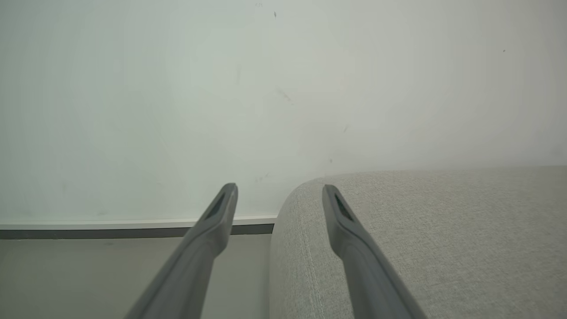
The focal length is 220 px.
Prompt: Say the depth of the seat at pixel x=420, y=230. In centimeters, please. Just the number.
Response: 22.6

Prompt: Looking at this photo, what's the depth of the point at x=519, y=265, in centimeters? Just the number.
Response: 17.5

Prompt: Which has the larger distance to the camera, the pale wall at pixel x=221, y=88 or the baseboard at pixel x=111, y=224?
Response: baseboard

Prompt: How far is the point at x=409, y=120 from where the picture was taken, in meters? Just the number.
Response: 0.564

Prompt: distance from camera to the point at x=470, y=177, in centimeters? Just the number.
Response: 31.5

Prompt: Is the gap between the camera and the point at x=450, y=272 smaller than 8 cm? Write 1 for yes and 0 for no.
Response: 0

